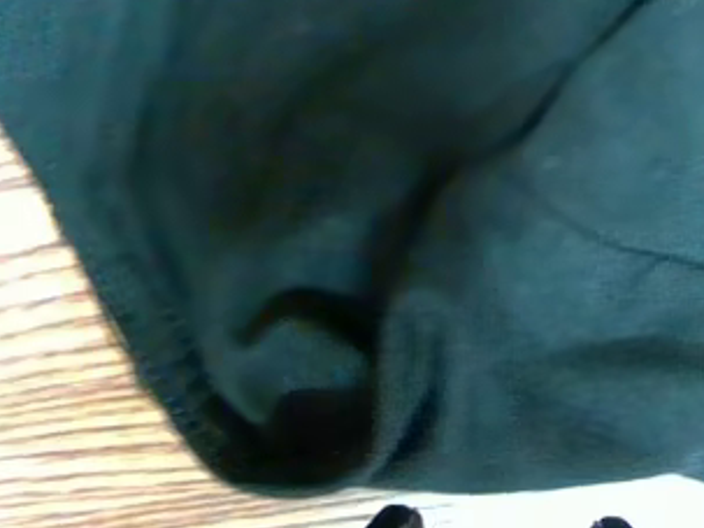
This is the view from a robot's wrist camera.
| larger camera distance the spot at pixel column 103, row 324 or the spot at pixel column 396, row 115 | spot at pixel column 103, row 324 |
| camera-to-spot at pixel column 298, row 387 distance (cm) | 15.5 |
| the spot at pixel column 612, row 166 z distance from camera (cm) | 13.1 |
